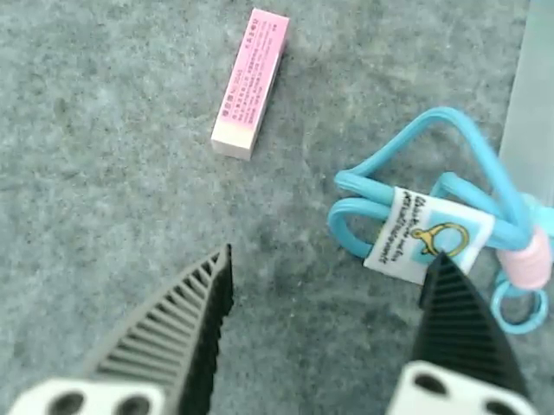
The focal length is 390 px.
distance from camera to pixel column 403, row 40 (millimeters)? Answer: about 163 millimetres
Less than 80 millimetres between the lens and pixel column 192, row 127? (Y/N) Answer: N
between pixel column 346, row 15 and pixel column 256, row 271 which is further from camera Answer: pixel column 346, row 15
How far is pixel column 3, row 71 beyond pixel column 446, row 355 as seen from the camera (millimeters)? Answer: about 71 millimetres
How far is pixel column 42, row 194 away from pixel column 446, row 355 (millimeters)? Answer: about 147 millimetres
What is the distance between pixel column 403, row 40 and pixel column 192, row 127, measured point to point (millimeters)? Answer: about 95 millimetres
